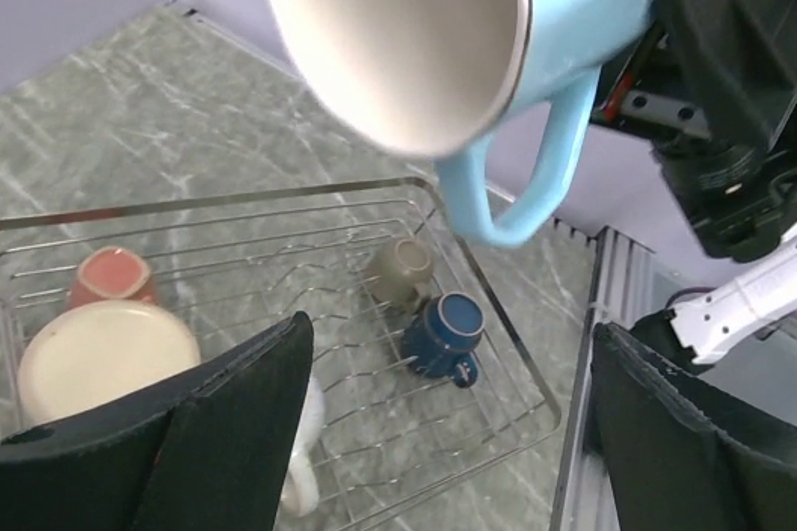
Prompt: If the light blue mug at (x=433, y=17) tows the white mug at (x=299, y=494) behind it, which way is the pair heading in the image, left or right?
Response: right

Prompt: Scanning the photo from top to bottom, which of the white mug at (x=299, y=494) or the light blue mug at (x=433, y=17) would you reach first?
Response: the light blue mug

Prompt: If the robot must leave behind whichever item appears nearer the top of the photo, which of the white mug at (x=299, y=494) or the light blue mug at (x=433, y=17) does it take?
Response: the white mug

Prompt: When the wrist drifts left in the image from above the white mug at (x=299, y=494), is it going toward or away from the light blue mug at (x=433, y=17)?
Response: away from

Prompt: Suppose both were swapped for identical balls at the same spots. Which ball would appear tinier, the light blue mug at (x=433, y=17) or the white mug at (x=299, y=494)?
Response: the white mug

